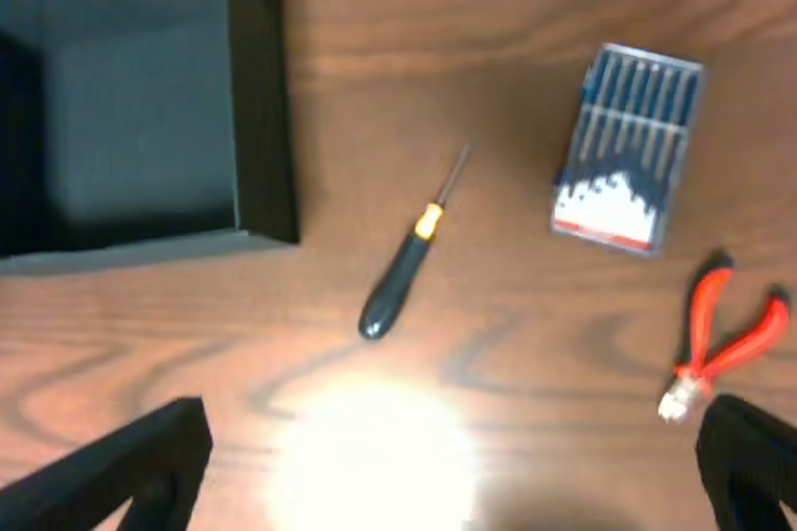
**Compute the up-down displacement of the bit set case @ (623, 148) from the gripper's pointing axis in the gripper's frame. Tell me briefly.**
You need 8 mm up.

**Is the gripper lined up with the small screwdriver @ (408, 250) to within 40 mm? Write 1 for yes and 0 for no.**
0

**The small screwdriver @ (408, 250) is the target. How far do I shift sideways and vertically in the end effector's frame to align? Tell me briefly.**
Move the gripper 18 mm left and 53 mm down.

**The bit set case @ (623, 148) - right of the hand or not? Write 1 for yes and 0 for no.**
1

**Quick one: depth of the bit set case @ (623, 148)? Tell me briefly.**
It's 322 mm away.

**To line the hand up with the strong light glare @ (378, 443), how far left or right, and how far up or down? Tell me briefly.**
That's 38 mm left and 173 mm down.

